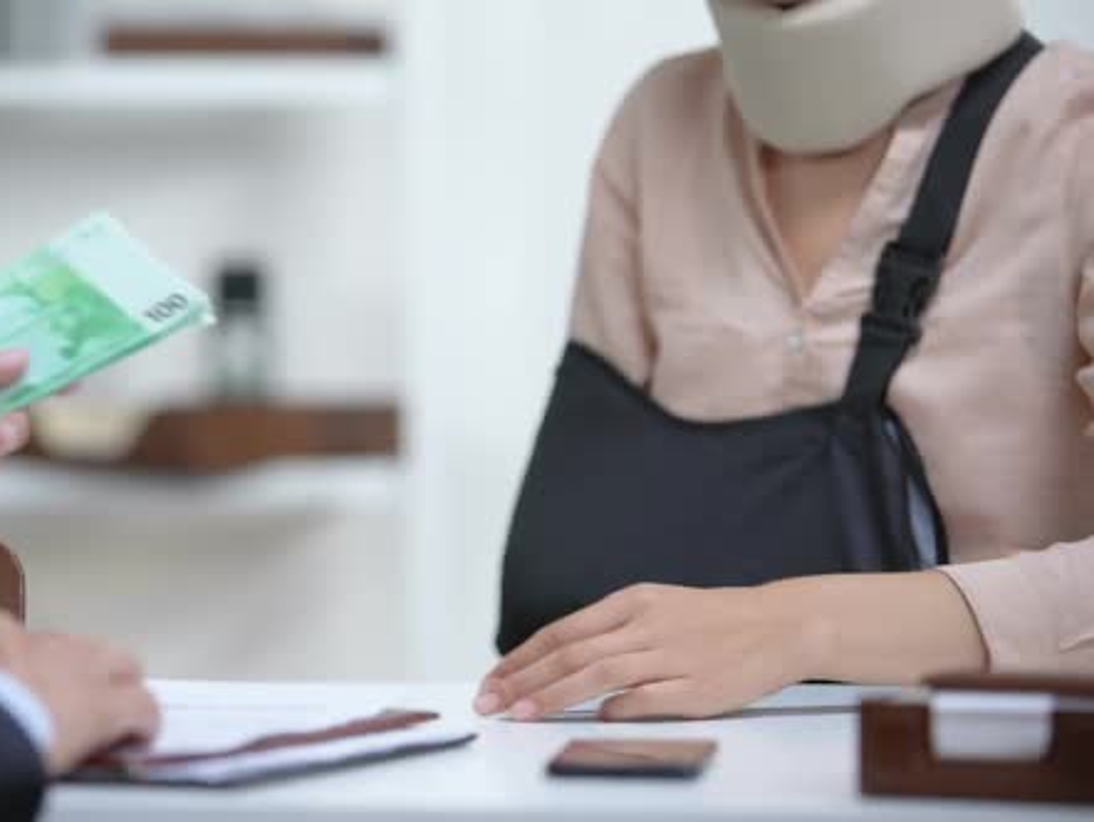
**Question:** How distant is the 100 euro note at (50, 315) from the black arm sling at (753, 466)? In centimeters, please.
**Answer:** 40.7 cm

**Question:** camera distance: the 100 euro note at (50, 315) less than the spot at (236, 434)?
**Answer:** yes

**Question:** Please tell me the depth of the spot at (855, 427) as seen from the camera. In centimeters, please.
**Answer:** 181.1 cm

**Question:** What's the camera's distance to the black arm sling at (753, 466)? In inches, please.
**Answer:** 72.4 in

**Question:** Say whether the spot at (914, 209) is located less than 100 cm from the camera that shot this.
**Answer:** no

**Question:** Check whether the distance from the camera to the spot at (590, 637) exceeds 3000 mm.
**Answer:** no

